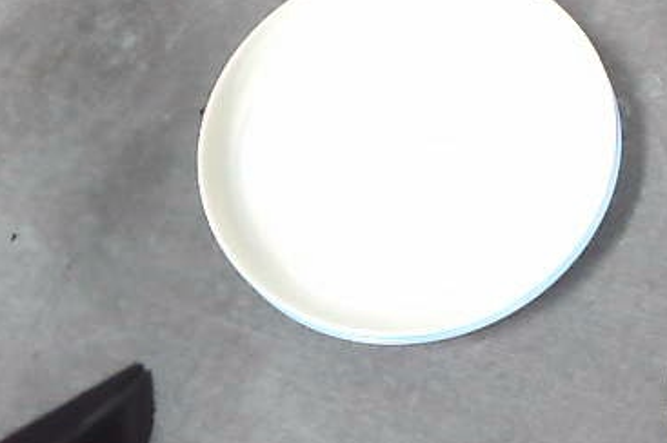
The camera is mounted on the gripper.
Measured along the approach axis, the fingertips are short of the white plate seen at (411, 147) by twenty-nine centimetres.
